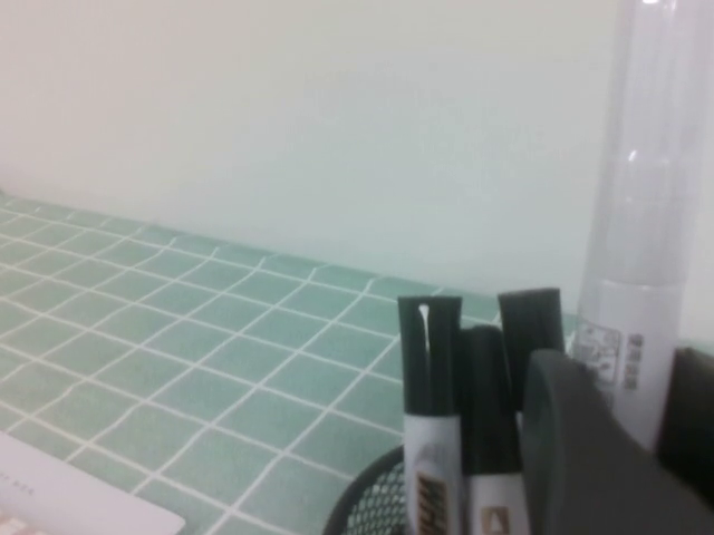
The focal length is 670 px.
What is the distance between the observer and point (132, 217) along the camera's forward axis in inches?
25.28

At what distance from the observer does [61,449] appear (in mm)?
355

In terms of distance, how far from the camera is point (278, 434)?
0.35 metres

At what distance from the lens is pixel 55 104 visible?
0.62 meters

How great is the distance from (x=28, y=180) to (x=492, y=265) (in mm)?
499

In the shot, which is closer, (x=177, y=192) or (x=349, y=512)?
(x=349, y=512)

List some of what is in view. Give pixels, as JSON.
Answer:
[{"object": "mesh cup", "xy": [375, 502]}, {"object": "white pen", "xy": [642, 223]}, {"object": "markers", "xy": [431, 412]}]

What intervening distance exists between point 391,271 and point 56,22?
354 mm

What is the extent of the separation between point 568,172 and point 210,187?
0.30m

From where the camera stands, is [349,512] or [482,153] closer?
[349,512]

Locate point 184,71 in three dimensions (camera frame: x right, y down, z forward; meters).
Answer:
(-0.128, -0.159, 0.530)

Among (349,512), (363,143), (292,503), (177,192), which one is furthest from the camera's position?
(177,192)

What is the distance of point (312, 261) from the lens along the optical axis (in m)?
0.54

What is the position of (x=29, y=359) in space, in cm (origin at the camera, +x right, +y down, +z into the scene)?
(-20.5, 5.5, 43.8)

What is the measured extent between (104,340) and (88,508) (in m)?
0.16

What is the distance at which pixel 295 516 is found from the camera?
304mm

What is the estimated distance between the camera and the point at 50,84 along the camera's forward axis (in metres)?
0.61

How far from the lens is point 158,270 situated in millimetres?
547
